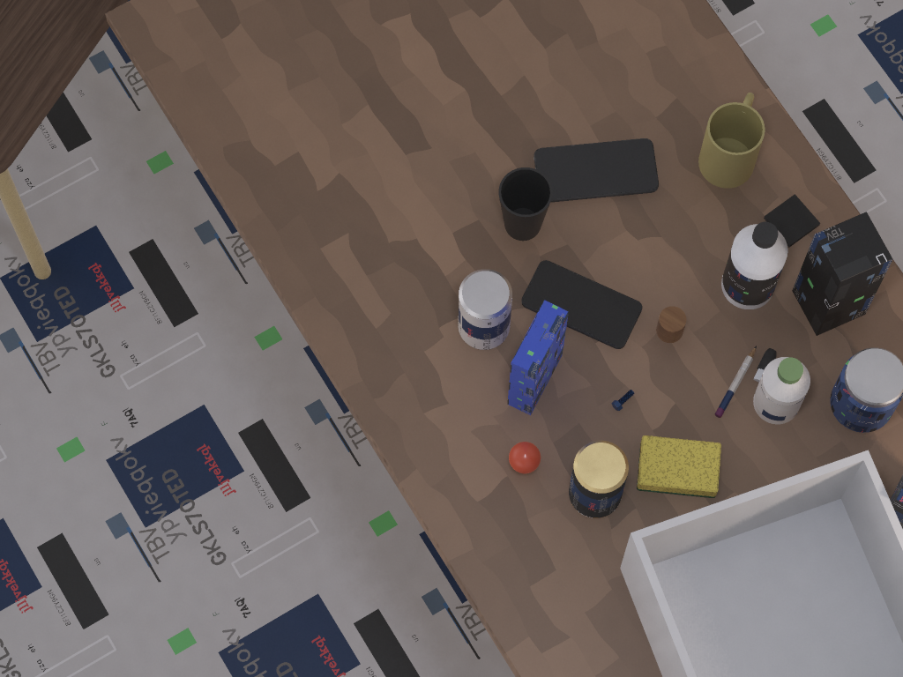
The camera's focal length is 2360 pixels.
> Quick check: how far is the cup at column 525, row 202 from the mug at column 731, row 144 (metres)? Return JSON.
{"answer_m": 0.29}
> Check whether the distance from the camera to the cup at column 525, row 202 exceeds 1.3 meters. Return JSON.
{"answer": true}
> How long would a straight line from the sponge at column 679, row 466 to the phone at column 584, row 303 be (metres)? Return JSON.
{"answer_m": 0.25}
